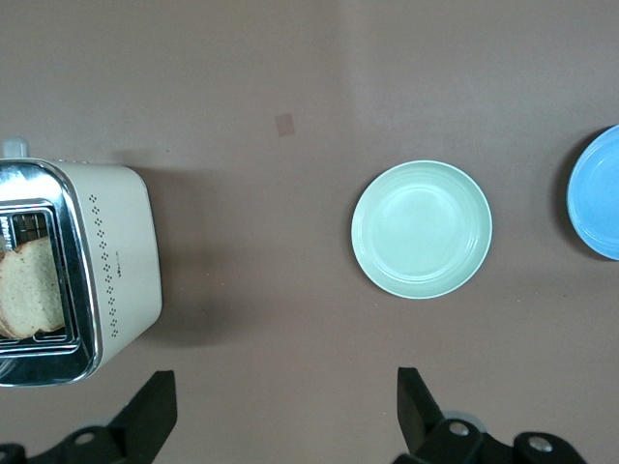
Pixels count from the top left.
Does the left half of the photo contain less or more of the mint-green plate located at (x=422, y=219) than the right half?

less

From the middle of the image, which direction, right or left, should a sideways sweep go so that it reaches the border having never met the mint-green plate located at (x=422, y=219)?

left

If the image is revealed gradually from the bottom up, which of the toaster located at (x=91, y=208) or the bread slice located at (x=31, y=304) appears last?

the toaster

Suppose a toy car drives from the toaster located at (x=91, y=208) straight to the photo's right side. Does it have to cross the middle of the photo?

yes

Turn the image upside down: which of the bread slice located at (x=31, y=304) or the toaster located at (x=91, y=208) would now appear lower?

the toaster

If a tag for the gripper must sit beside it facing the toaster located at (x=91, y=208), should it go on the gripper's right or left side?

left

